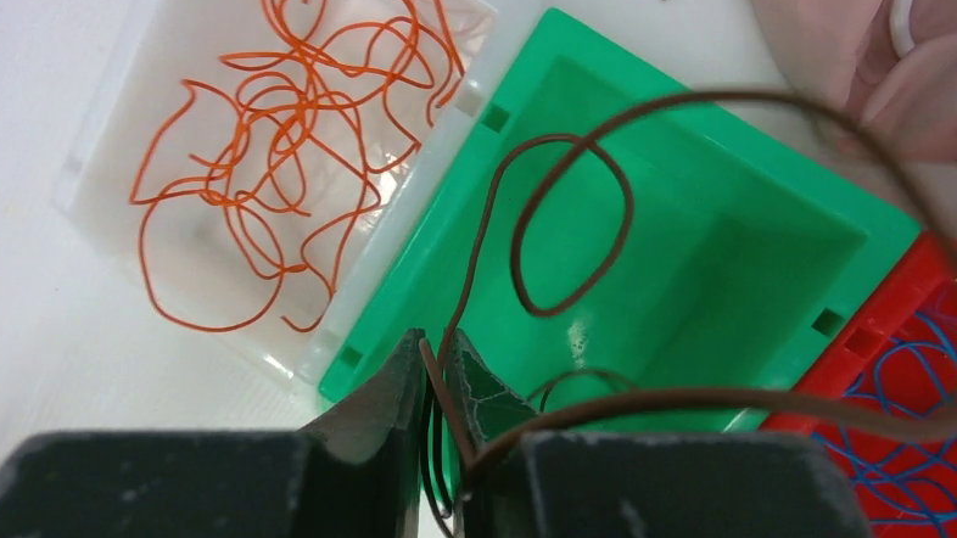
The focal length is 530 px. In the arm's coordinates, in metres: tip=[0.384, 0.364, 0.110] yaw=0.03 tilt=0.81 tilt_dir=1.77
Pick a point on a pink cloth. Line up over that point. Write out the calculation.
Pink cloth: at (861, 38)
Where the gripper would land: (468, 296)
Offset right in the image ≈ 0.138 m
Offset up in the image ≈ 0.096 m
Image right, in the arm's axes = (cos(yaw), sin(yaw)) = (cos(0.03), sin(0.03)) = (1.000, 0.030)
Image up, in the arm's axes = (-sin(yaw), cos(yaw)) = (-0.030, 1.000)
Move = offset right · image right + offset up · image up = 0.138 · (1.000, 0.030) + 0.096 · (-0.030, 1.000) = (0.135, 0.100) m
Target = tip + move = (0.384, 0.364) + (0.135, 0.100) = (0.519, 0.464) m
Length of the move = √(0.135² + 0.100²) = 0.168 m
Lined up to begin with (within 0.02 m)? 0.168 ≥ 0.02, so no
